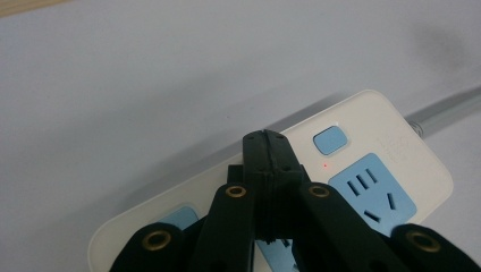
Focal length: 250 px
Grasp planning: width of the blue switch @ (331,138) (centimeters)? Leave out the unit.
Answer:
1.1
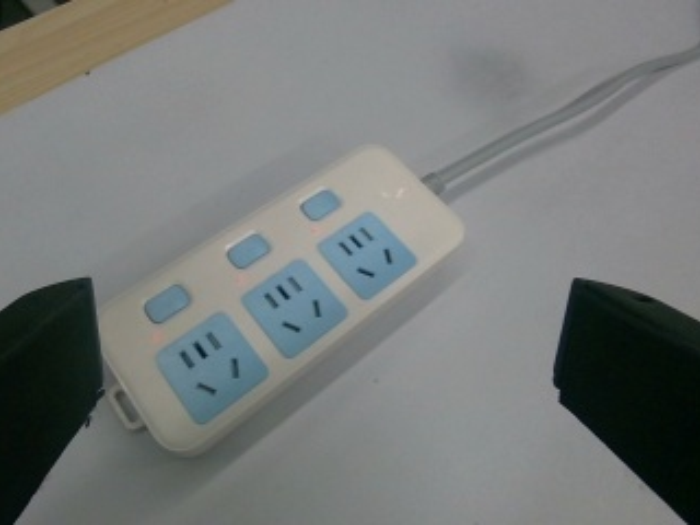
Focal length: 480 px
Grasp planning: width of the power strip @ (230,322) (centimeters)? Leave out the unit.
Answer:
7.1
